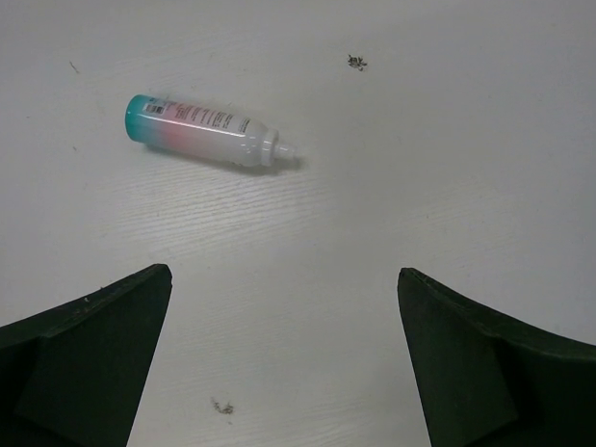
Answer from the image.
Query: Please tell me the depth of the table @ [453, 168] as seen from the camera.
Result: 36.1 centimetres.
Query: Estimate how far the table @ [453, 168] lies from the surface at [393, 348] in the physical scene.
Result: 17.9 centimetres.
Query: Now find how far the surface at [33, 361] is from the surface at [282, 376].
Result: 29.1 centimetres.
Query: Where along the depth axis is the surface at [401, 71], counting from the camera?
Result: 37.9 centimetres.
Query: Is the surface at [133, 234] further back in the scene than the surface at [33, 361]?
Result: Yes.
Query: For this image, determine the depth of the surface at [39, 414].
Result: 7.5 centimetres.
